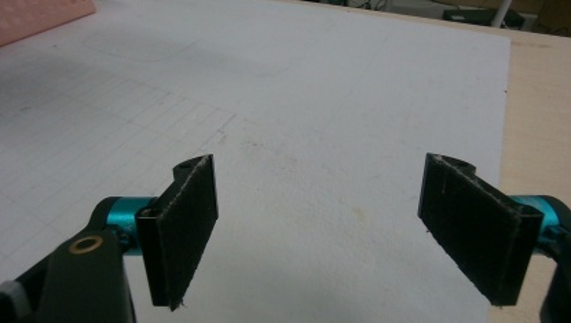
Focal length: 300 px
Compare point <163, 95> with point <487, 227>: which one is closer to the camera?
The closer one is point <487, 227>.

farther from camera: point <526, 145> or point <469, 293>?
That's point <526, 145>.

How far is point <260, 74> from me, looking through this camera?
Depth: 0.298m.

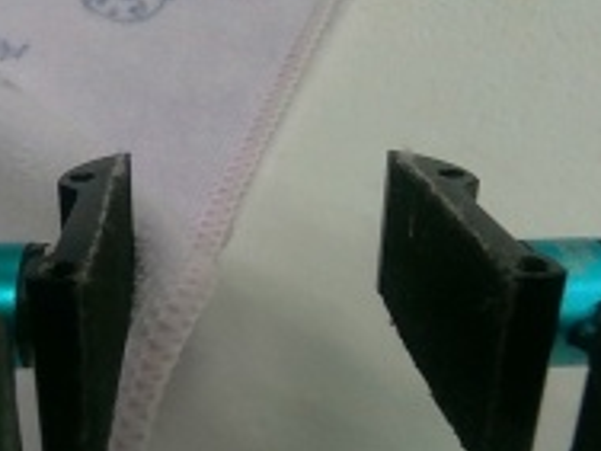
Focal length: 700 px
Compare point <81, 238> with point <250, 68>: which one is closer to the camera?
The closer one is point <81, 238>.

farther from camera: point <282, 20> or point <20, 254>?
That's point <282, 20>.

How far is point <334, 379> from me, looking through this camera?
Depth: 0.125m.

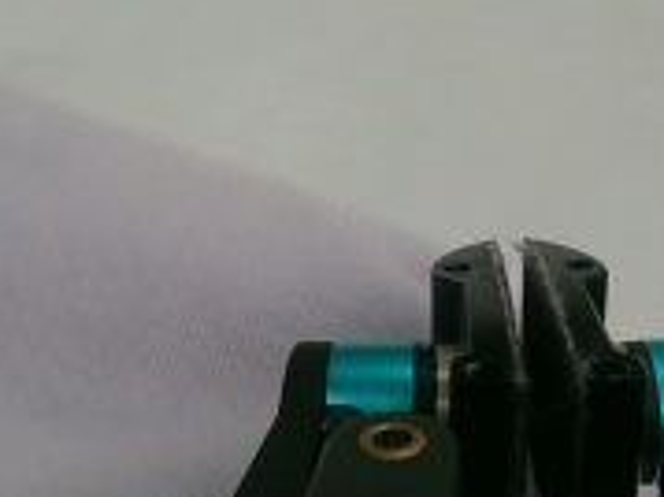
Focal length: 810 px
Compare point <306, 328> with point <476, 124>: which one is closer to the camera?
The closer one is point <306, 328>.

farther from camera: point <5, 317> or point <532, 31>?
That's point <532, 31>.

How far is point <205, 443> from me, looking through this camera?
Depth: 0.127m.

